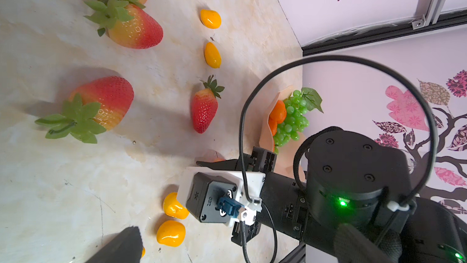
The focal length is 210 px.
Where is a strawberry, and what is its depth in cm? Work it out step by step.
Pixel: (203, 104)
Edge pixels: (193, 127), (216, 81)
Size in the image = √((216 − 193)² + (127 − 81)²) = 51 px
Real size ≈ 6.9 cm
Depth = focal length × real size / size in the image = 210 × 6.9 / 51 = 28.4 cm
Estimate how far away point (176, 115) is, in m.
0.27
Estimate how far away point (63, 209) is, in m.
0.17
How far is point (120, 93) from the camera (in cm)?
18.3
